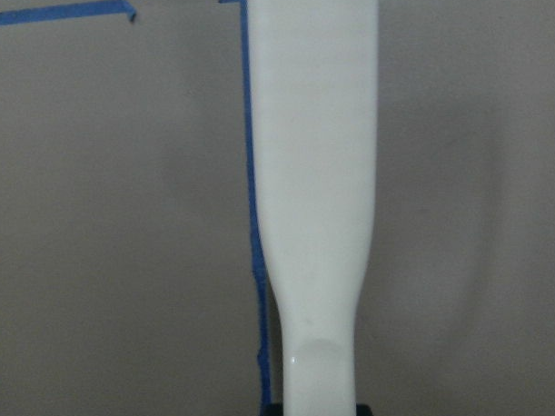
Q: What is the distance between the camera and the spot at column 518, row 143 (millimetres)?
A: Maybe 276 millimetres.
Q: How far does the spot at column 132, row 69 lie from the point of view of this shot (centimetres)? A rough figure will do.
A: Somewhere near 31 centimetres.
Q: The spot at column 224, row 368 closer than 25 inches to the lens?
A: yes
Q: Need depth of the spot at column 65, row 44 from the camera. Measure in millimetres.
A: It's 310 millimetres away.
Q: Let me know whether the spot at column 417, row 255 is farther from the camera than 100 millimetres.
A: yes
